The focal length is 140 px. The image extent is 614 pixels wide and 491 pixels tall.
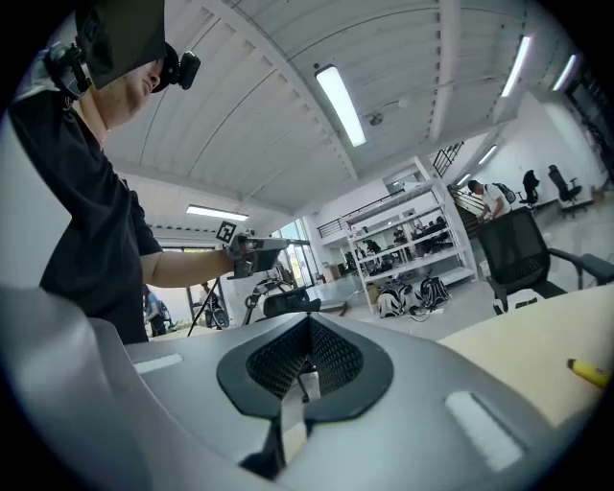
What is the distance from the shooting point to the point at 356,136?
1576 millimetres

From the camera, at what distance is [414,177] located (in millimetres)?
7102

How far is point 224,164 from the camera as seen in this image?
1.785 metres

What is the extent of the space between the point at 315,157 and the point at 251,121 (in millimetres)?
1213

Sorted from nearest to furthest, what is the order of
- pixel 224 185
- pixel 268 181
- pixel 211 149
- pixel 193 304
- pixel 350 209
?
pixel 211 149 → pixel 224 185 → pixel 268 181 → pixel 193 304 → pixel 350 209

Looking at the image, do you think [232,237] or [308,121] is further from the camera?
[308,121]

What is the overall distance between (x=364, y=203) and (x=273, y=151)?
24.403 feet

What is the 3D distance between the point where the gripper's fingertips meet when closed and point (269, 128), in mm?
2090

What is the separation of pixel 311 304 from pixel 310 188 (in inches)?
108.55

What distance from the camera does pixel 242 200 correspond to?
8.319ft

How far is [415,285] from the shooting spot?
1964 mm

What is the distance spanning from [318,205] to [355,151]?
1.612m

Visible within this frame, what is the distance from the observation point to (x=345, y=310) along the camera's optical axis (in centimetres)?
299.9

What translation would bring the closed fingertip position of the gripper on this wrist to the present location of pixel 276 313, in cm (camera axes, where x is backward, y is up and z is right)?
(-75.7, -40.6, -20.5)

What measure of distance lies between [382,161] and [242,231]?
3481 mm

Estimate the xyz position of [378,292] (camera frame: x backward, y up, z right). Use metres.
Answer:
(-2.346, -0.889, 1.216)

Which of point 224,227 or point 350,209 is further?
point 350,209

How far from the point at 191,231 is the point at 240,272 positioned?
13.113 ft

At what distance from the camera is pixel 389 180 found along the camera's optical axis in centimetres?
772.7

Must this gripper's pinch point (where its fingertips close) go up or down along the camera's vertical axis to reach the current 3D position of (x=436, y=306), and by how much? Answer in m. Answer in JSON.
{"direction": "down", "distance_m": 0.866}

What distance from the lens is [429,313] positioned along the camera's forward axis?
1.530m

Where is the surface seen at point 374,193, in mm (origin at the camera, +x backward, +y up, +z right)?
(-7970, 2905, 3867)

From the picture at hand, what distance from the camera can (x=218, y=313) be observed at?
8.970 feet

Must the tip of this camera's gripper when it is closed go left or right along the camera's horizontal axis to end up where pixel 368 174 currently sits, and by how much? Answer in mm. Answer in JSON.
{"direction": "right", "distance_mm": 1332}

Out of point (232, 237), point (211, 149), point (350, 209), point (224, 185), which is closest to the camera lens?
point (232, 237)

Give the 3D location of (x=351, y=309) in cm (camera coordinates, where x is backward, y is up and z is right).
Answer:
(-297.2, -149.7, 92.8)

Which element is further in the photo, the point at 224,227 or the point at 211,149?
the point at 211,149
